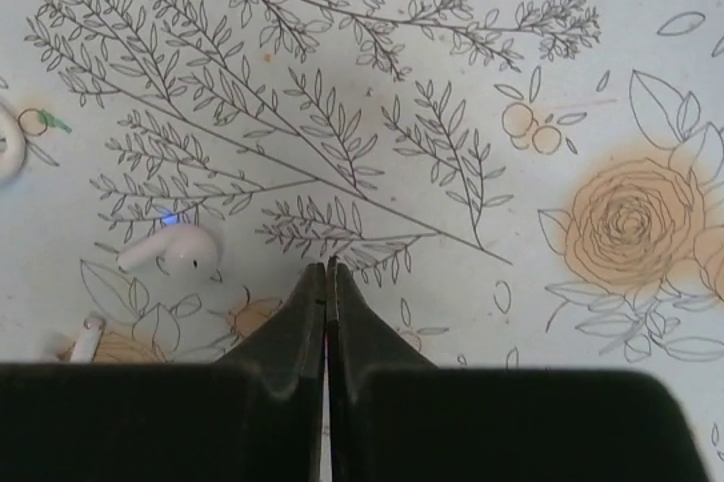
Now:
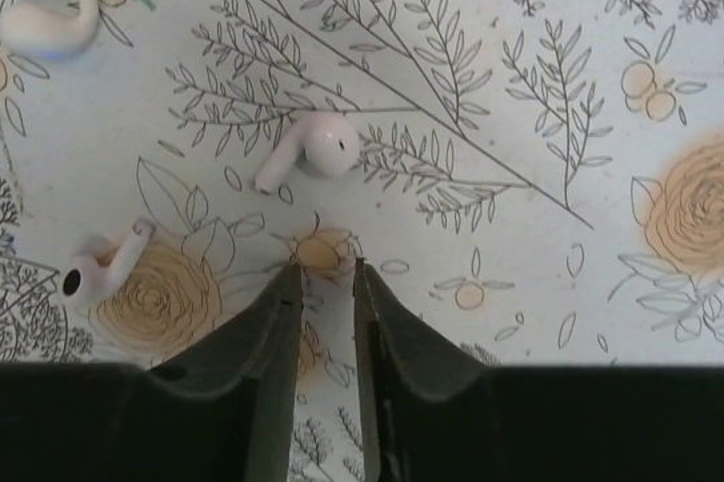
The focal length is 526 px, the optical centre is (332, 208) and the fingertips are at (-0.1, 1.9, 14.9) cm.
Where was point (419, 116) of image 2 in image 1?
[319, 186]
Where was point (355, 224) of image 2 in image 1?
[282, 292]
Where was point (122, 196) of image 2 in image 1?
[71, 295]
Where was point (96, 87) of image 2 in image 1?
[34, 205]
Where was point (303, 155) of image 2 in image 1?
[221, 238]
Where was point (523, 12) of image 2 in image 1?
[393, 79]
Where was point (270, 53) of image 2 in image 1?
[175, 153]
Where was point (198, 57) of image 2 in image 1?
[114, 166]
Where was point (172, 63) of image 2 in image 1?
[94, 174]
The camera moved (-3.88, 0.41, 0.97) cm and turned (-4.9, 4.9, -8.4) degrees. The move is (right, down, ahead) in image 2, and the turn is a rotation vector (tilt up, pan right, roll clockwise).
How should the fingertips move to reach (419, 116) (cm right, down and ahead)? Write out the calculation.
Match in image 1: (319, 186)
Lens distortion: small
Without the rotation = (319, 186) rotated by (4.9, -4.9, 8.4) degrees = (280, 136)
Parallax in x = 280 − 419 = -139 px
Pixels from centre = 280 − 332 = -52 px
Depth = (focal length × move right − pixels from centre × move ahead) / parallax = (526 × (-3.88) − (-52) × 0.97) / (-139) = (-2040.88 − (-50.44)) / (-139) = -1990.44 / (-139) = 14.3 cm
Right of the camera = (x − centre x) × depth / focal length = (419 − 332) × 14.3 / 526 = 2.4 cm
Down from the camera = (y − centre y) × depth / focal length = (116 − 208) × 14.3 / 526 = -2.5 cm
Offset = (right, down, depth) − fingertips = (2.4, -2.5, 14.3) − (-0.1, 1.9, 14.9) = (2.5, -4.4, -0.6) cm
Is that point where the fingertips would close? no
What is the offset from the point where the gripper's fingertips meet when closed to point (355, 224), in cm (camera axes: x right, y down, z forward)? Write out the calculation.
Match in image 1: (282, 292)
Lens distortion: small
Without the rotation = (282, 292) rotated by (4.9, -4.9, 8.4) degrees = (228, 236)
Parallax in x = 228 − 355 = -127 px
Pixels from centre = 228 − 332 = -104 px
Depth = (focal length × move right − pixels from centre × move ahead) / parallax = (526 × (-3.88) − (-104) × 0.97) / (-127) = (-2040.88 − (-100.88)) / (-127) = -1940 / (-127) = 15.3 cm
Right of the camera = (x − centre x) × depth / focal length = (355 − 332) × 15.3 / 526 = 0.7 cm
Down from the camera = (y − centre y) × depth / focal length = (224 − 208) × 15.3 / 526 = 0.5 cm
Offset = (right, down, depth) − fingertips = (0.7, 0.5, 15.3) − (-0.1, 1.9, 14.9) = (0.8, -1.4, 0.4) cm
Is that point where the fingertips would close? maybe
